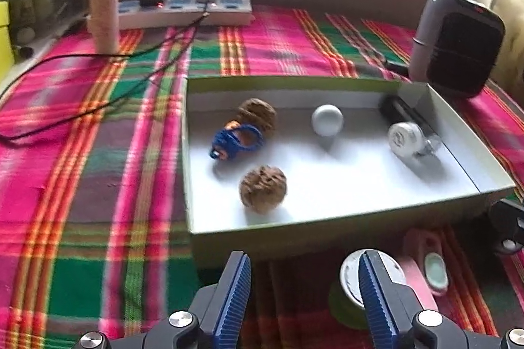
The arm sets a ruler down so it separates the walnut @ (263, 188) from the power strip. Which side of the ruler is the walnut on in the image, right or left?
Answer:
right
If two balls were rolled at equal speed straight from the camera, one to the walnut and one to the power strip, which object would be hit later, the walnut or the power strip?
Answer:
the power strip
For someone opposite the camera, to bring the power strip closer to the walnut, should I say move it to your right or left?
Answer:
left
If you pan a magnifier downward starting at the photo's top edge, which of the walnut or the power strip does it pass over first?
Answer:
the power strip
